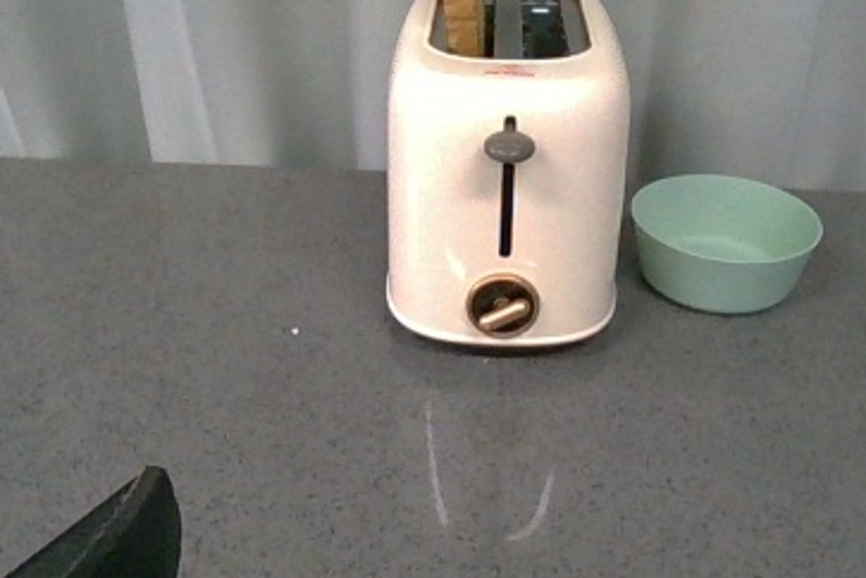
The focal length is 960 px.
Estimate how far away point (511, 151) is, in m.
0.45
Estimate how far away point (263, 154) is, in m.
0.78
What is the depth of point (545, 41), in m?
0.54
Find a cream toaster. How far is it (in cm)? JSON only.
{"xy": [509, 139], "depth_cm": 45.5}
